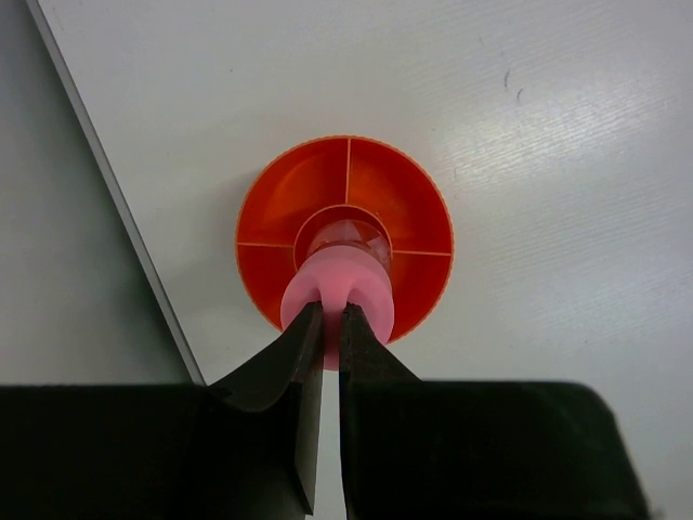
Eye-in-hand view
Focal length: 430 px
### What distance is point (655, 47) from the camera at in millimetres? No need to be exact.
347 millimeters.

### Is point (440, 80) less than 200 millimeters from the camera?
No.

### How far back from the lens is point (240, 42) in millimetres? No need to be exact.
352 millimeters.

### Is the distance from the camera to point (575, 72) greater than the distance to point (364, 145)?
Yes.

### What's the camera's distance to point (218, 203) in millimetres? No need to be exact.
376 millimeters.

